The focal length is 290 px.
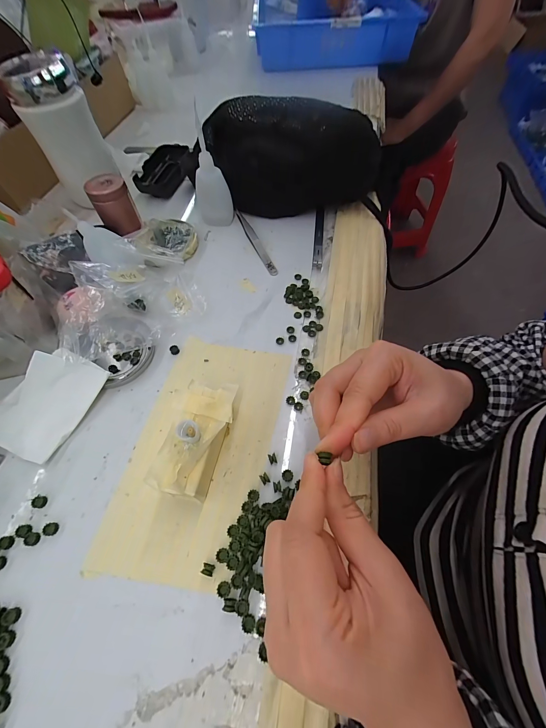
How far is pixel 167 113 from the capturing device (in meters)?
0.58

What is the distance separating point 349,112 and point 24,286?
1.223 feet

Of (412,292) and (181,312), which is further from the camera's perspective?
(412,292)

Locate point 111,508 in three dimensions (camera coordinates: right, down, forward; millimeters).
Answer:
(-123, 110, 219)

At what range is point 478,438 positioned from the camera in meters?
0.24

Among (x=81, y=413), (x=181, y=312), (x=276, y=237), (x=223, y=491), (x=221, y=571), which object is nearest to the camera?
(x=221, y=571)

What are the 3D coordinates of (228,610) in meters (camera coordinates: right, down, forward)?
(-0.028, 0.157, 0.183)

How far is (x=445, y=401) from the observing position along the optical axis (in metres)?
0.18

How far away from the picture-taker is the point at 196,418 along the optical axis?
22.0 cm

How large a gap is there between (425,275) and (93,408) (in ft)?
5.29

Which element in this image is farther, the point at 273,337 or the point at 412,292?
the point at 412,292

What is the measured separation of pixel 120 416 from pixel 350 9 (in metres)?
0.96

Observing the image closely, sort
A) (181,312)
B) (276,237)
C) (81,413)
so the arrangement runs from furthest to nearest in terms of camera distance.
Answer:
(276,237)
(181,312)
(81,413)

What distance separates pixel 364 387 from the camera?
0.17m

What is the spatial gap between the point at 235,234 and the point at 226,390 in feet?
0.79

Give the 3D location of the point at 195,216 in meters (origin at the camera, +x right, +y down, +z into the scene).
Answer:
(-0.102, -0.196, 0.382)

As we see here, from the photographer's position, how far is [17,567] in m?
0.20

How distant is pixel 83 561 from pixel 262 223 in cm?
39.3

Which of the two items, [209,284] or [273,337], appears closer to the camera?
[273,337]

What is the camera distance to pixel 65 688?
0.17 m

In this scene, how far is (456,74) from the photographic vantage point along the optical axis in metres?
0.72

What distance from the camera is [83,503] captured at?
0.22 m

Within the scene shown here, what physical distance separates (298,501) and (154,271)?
29.4cm
